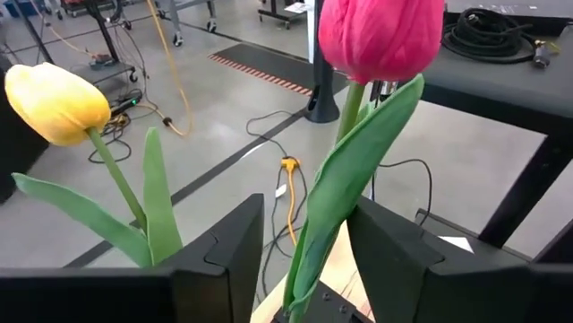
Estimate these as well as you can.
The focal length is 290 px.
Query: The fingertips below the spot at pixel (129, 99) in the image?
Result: yes
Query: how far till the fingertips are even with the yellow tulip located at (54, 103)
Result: 3.7 cm
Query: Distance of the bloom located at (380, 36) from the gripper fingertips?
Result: 6.2 cm
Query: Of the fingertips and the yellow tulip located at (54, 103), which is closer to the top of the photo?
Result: the yellow tulip located at (54, 103)
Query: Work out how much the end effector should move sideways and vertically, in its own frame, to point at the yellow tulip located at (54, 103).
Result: 11.7 cm left; 3.3 cm up
